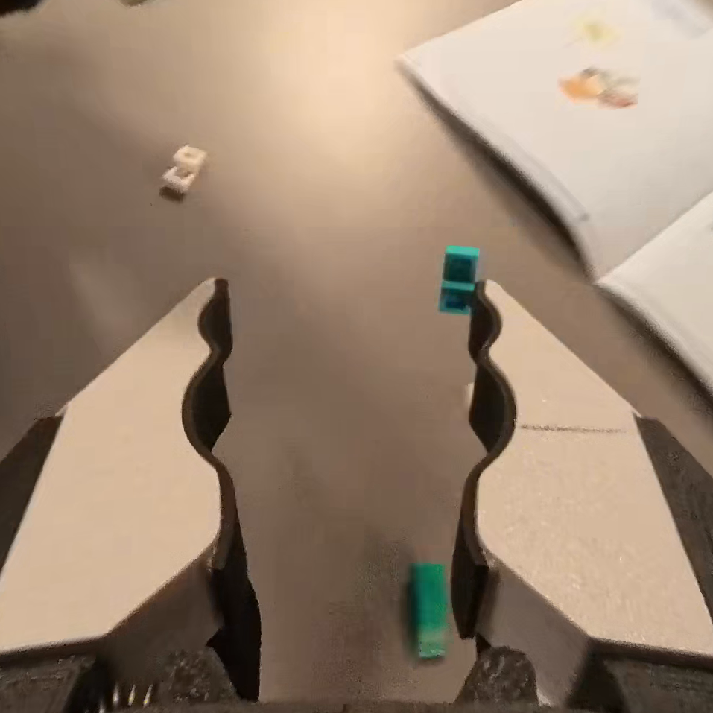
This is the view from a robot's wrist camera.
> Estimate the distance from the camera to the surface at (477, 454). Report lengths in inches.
The surface at (477, 454) lies at roughly 7.7in from the camera.
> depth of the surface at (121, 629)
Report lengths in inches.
The surface at (121, 629) lies at roughly 2.5in from the camera.
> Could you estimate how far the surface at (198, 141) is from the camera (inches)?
Relative to the camera, the surface at (198, 141) sits at a depth of 8.4in.
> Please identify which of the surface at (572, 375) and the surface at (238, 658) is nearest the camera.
The nearer to the camera, of the surface at (572, 375) and the surface at (238, 658), is the surface at (572, 375).
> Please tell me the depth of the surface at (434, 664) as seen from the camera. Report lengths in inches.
From where the picture was taken, the surface at (434, 664) is about 6.7in away.
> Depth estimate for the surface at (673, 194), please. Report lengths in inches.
The camera is separated from the surface at (673, 194) by 10.0in.
